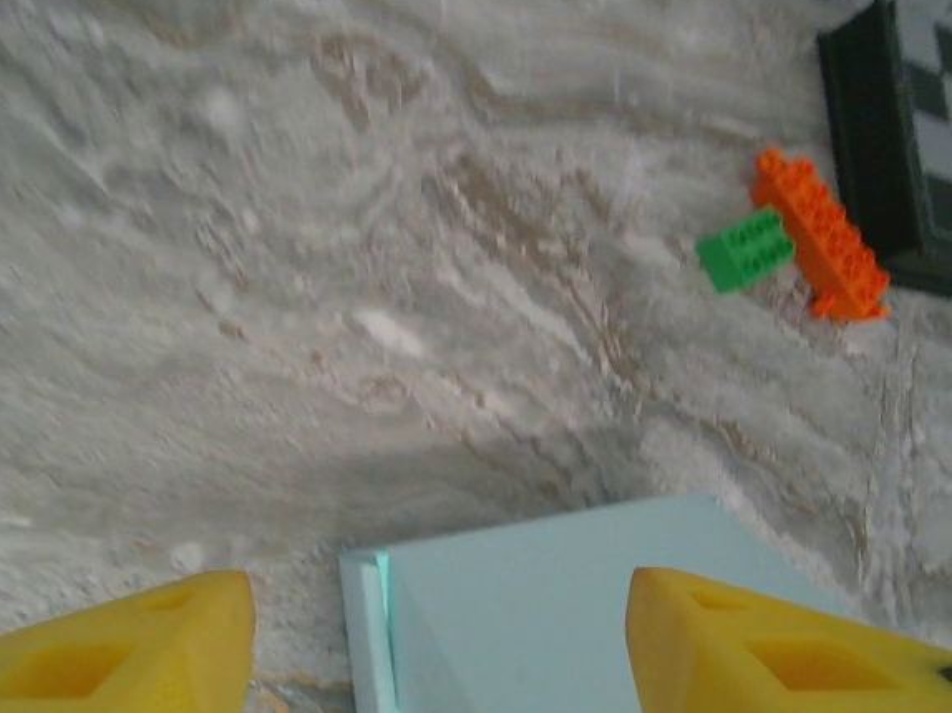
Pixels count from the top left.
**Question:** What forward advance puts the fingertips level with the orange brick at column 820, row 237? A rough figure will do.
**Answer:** 12 in

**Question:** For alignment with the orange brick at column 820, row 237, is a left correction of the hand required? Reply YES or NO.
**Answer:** NO

